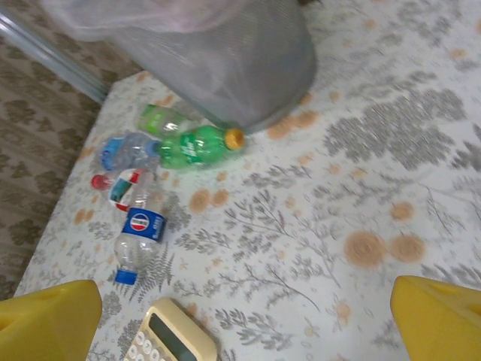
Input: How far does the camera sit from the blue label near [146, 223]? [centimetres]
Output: About 45 centimetres
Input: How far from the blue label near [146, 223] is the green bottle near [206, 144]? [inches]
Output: About 6 inches
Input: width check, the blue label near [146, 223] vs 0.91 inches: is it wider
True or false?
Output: True
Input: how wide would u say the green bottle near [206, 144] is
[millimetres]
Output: About 56 millimetres
